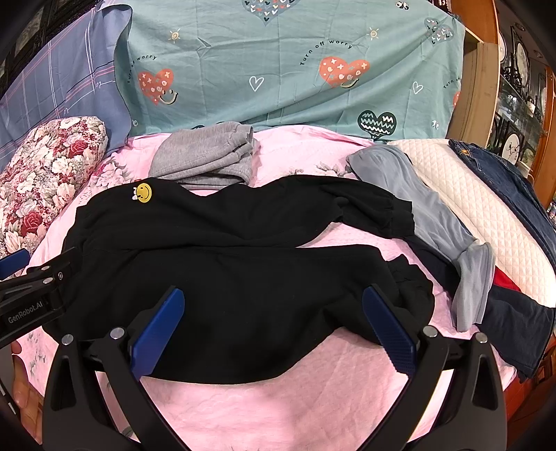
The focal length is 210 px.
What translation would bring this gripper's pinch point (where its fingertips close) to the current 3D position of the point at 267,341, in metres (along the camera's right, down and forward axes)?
(-0.010, 0.097, 0.093)

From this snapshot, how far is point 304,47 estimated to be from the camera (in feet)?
1.487

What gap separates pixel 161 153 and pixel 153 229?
206mm

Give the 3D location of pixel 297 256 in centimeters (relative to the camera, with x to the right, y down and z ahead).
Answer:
(3.3, 4.5, 31.5)

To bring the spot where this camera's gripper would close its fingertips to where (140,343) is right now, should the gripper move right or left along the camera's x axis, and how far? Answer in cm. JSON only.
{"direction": "left", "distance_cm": 5.3}

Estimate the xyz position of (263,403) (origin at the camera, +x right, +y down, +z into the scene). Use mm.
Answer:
(-12, 183, 164)

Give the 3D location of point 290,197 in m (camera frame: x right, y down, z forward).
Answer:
(0.029, -0.056, 0.412)

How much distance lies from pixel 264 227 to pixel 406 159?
404 millimetres

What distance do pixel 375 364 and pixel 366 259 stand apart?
0.146 metres

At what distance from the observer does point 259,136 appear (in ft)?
1.826

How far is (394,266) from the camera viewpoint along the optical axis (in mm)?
305

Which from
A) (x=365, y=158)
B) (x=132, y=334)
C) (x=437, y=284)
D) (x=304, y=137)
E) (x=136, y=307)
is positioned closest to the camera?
(x=132, y=334)

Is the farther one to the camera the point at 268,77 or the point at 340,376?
the point at 268,77

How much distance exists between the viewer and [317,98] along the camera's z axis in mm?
559

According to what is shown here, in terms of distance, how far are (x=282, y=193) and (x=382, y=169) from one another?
0.804ft

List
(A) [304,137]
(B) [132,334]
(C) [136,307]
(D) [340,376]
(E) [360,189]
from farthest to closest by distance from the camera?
1. (A) [304,137]
2. (E) [360,189]
3. (C) [136,307]
4. (D) [340,376]
5. (B) [132,334]

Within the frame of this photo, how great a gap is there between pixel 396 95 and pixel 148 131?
904 mm

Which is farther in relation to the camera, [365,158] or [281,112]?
[281,112]

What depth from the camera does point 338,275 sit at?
29.0 cm

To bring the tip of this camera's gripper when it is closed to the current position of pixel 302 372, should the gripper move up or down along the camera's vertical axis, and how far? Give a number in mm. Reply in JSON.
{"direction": "down", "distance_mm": 124}

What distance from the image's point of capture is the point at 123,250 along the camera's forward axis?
30.1 cm

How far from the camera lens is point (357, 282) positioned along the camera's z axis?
0.275 meters

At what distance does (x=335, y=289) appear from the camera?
27.9 centimetres

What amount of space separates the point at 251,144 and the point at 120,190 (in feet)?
1.058

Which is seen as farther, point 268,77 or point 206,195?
point 268,77

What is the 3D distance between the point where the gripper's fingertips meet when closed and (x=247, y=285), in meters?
0.162

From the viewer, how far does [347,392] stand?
0.561 ft
